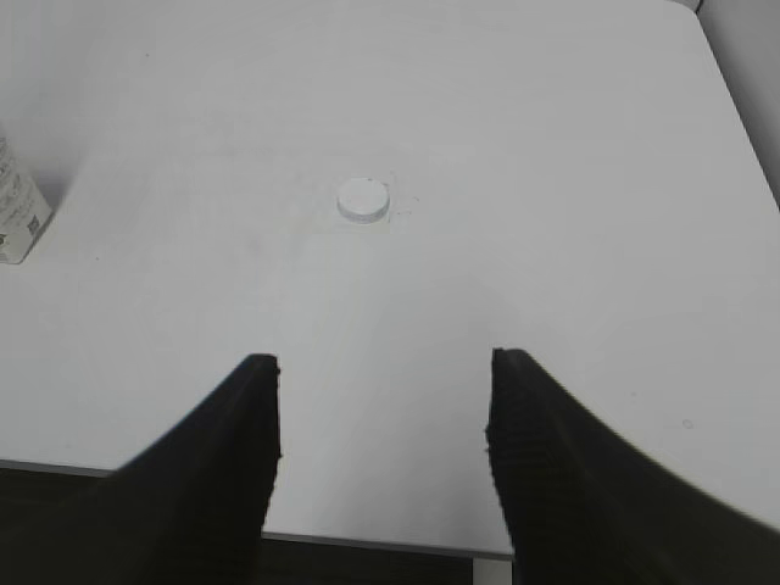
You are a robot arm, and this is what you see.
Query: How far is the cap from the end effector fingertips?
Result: 33.6 cm
